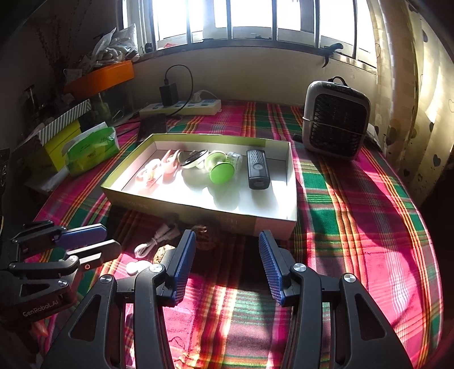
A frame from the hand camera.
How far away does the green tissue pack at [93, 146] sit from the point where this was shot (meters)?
0.283
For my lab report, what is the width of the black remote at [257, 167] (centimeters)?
2.6
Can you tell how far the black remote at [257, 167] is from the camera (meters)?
0.222
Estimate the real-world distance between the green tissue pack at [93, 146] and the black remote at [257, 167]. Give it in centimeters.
33.1
